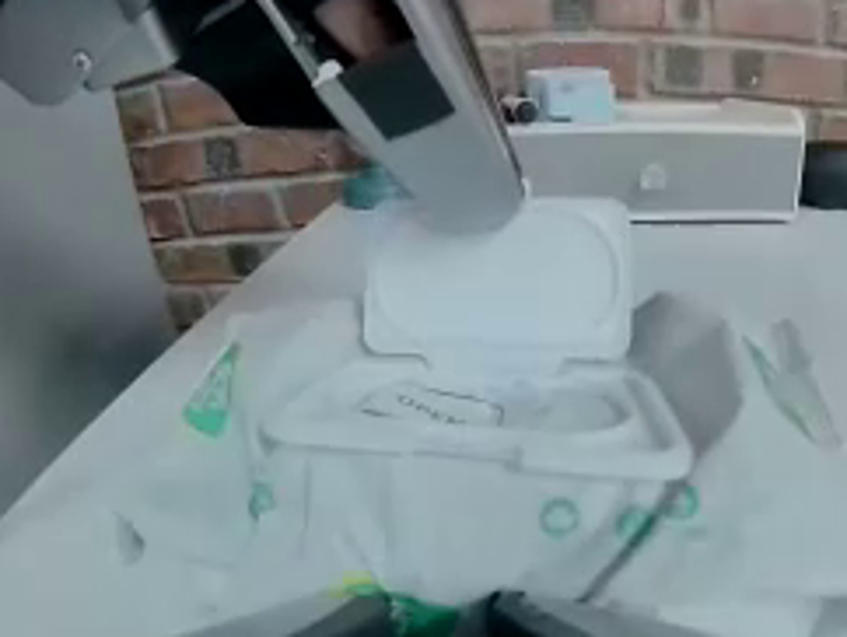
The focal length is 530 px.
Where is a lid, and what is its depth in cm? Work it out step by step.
Pixel: (495, 281)
Edges: (365, 287), (631, 287)
Size in pixels = 631 - 365 = 266 px
True size: about 8.3 cm
Depth = focal length * true size / size in pixels = 530 * 8.3 / 266 = 16.5 cm
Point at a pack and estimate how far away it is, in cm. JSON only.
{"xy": [796, 502], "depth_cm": 9.2}
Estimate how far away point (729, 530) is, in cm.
9.0
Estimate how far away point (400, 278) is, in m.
0.162
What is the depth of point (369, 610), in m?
0.096
